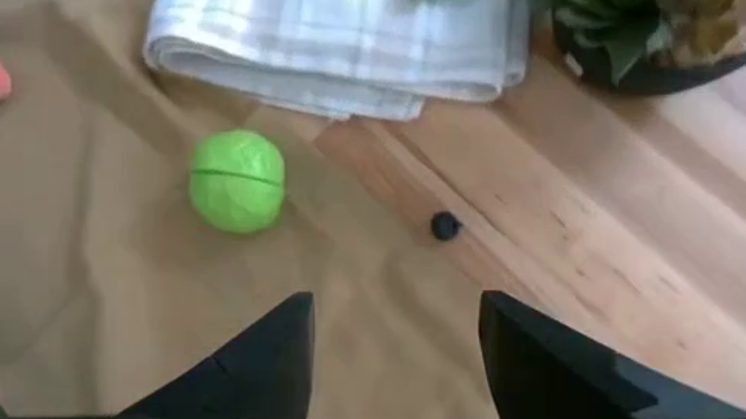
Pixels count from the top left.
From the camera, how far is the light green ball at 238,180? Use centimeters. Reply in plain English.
From where the picture was taken, the light green ball at 238,180 is about 24.4 cm away.
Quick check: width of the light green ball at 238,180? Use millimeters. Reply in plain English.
A grasp on the light green ball at 238,180 requires a jaw opening of about 46 mm.
